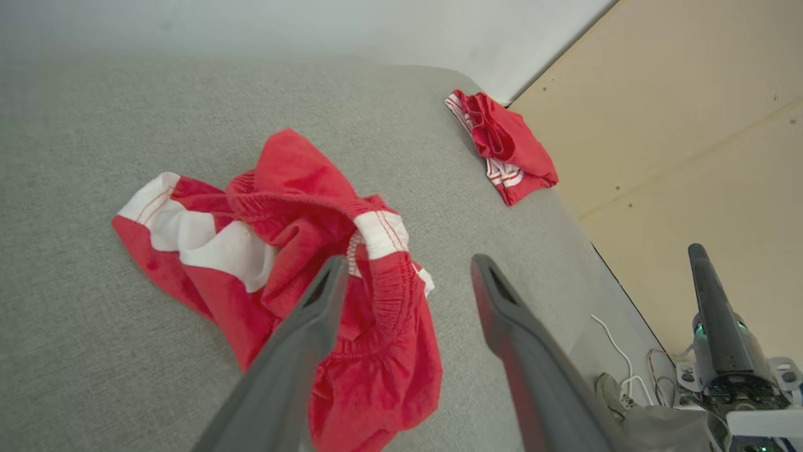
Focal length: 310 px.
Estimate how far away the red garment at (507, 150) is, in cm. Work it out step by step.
Real span ≈ 17.6 cm
Edges: (471, 95), (534, 190)
Apparent span = sqrt((534 - 471)^2 + (190 - 95)^2) = 114 px
Depth = focal length * real span / apparent span = 310 * 17.6 / 114 = 47.9 cm
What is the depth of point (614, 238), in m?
1.300
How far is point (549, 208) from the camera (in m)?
0.506
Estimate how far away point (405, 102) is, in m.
0.407
